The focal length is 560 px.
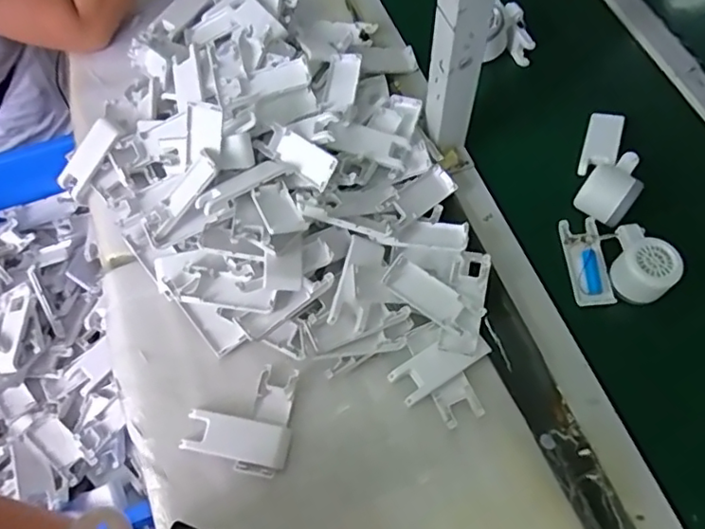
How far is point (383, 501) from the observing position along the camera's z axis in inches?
20.53

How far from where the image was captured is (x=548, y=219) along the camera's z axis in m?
0.654

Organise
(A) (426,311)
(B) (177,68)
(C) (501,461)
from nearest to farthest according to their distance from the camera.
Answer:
(C) (501,461), (A) (426,311), (B) (177,68)

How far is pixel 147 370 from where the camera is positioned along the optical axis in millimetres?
585

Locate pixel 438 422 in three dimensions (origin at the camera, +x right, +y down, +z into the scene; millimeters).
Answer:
(83, 153, 545)

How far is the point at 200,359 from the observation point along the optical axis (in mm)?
582

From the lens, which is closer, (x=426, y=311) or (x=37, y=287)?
(x=426, y=311)

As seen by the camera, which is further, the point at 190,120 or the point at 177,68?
the point at 177,68

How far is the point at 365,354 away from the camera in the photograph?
1.877ft

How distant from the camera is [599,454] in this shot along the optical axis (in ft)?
1.768

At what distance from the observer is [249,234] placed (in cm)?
56.7

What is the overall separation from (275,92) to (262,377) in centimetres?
33.0

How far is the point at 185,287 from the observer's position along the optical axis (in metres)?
0.586

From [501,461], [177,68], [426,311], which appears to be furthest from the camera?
[177,68]

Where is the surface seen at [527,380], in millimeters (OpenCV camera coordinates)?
(178, 118, 571)

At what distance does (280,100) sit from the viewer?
66.2 centimetres

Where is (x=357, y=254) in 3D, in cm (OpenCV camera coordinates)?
(0.6, -1.1, 60.0)

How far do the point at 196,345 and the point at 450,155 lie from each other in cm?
37.7

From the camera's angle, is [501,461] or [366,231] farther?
[366,231]

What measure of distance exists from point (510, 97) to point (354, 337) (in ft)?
1.350

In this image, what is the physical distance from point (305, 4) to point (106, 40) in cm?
29.1

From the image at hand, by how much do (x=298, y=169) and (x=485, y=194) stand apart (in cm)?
22.9

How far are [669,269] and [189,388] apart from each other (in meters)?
0.507
